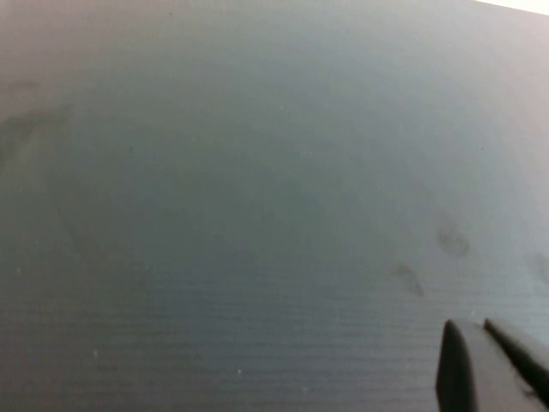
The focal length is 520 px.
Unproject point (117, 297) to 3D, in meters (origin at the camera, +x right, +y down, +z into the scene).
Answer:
(-0.045, 0.026, 0.157)

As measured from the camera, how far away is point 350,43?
325mm

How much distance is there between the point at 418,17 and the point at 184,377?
334 millimetres

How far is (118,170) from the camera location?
197 millimetres

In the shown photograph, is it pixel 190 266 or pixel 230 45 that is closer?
pixel 190 266

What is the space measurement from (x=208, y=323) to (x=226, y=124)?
106 millimetres

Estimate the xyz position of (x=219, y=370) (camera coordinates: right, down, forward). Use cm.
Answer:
(-1.4, 4.5, 14.7)

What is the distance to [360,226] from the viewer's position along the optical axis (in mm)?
202

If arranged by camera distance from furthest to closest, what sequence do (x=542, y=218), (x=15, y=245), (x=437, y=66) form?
(x=437, y=66) → (x=542, y=218) → (x=15, y=245)

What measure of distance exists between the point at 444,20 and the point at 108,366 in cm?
35.8

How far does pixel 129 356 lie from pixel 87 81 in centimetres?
13.9

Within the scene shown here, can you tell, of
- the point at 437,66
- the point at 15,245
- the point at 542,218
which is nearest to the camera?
the point at 15,245

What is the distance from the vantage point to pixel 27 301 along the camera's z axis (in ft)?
0.492

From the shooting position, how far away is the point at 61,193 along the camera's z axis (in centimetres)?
18.2

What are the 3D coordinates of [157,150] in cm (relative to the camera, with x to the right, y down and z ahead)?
(-4.5, -2.5, 21.0)

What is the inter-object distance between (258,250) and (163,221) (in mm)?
35

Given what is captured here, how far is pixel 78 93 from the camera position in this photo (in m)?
0.226

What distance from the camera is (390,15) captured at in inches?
14.81

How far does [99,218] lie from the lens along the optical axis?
17.8 centimetres

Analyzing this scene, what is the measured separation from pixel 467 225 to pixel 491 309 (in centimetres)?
4.3

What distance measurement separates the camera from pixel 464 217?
220 mm

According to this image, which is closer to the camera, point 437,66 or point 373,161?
point 373,161
